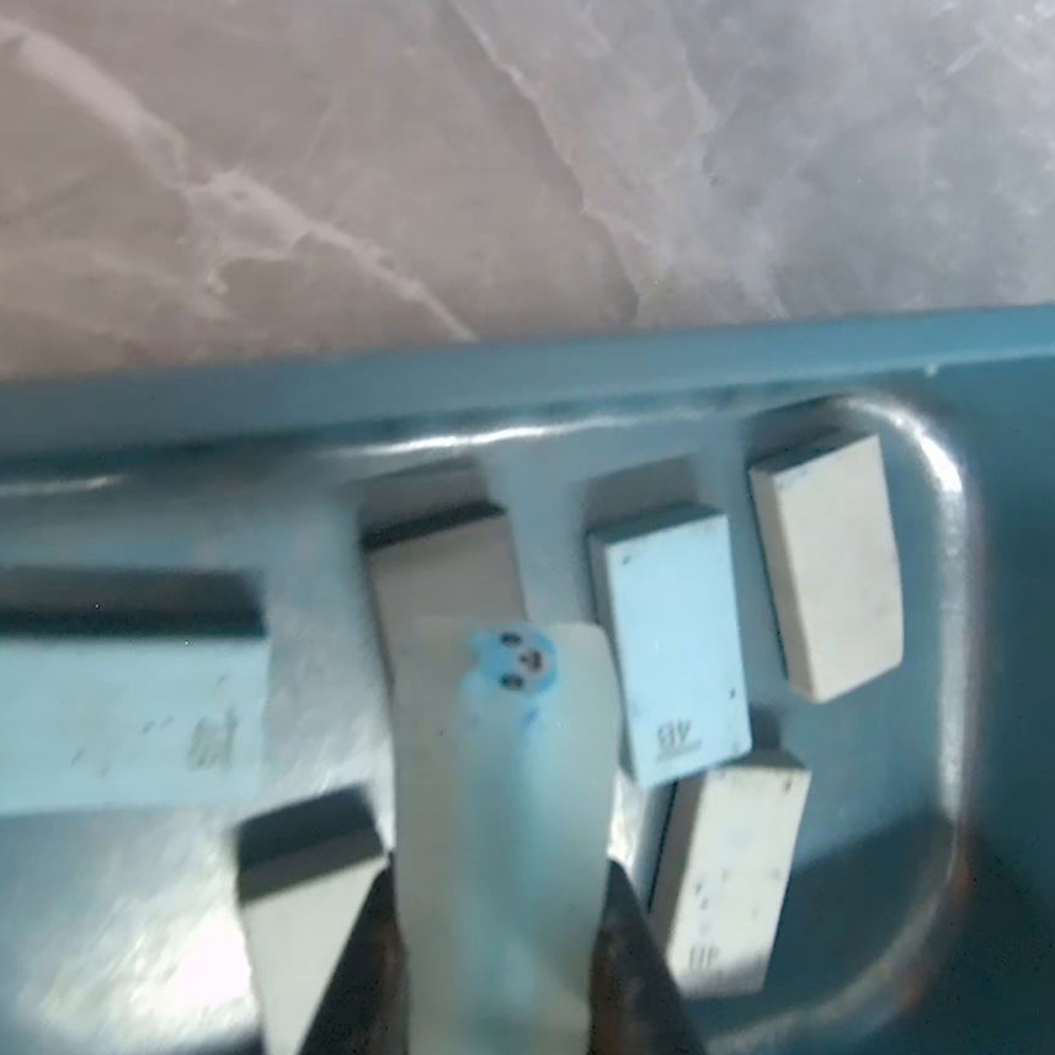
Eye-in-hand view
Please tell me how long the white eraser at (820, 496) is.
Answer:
About 1.8 inches
